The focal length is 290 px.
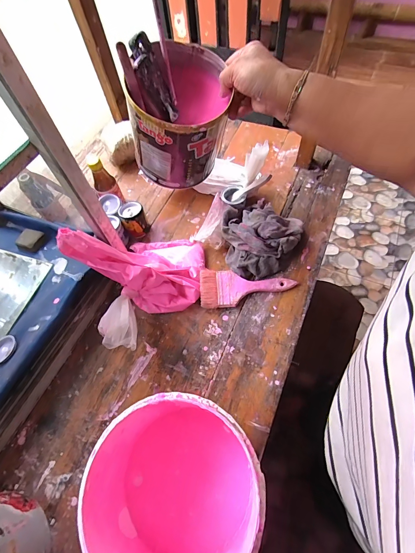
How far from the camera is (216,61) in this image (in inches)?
16.10

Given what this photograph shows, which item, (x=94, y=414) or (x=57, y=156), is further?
(x=94, y=414)

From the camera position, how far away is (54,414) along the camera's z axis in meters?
0.496

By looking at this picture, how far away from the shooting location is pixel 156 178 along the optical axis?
498 millimetres

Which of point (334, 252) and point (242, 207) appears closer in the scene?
point (242, 207)

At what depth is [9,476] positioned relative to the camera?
0.452 m

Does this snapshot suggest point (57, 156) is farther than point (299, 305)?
No

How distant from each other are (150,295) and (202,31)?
156.2 centimetres

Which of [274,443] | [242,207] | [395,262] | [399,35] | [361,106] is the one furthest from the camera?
[399,35]

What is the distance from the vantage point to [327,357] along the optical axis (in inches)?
34.78

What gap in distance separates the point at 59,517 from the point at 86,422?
125mm

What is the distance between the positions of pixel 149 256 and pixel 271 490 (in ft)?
2.965

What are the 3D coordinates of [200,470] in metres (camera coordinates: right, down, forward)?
(-0.009, 0.261, 0.386)

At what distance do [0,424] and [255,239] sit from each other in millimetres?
532

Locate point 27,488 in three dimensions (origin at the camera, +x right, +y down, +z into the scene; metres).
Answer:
(-0.276, 0.326, 0.442)

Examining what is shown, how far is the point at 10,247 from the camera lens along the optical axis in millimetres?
622

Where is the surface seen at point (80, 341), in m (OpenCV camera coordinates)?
(-0.240, 0.122, 0.543)

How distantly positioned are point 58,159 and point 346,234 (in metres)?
1.338

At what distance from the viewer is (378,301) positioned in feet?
4.007

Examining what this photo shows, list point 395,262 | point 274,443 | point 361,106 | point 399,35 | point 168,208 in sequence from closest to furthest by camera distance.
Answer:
1. point 361,106
2. point 168,208
3. point 274,443
4. point 395,262
5. point 399,35

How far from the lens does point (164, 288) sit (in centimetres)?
54.3

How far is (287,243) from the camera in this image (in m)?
0.555

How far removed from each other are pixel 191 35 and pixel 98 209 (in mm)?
1500
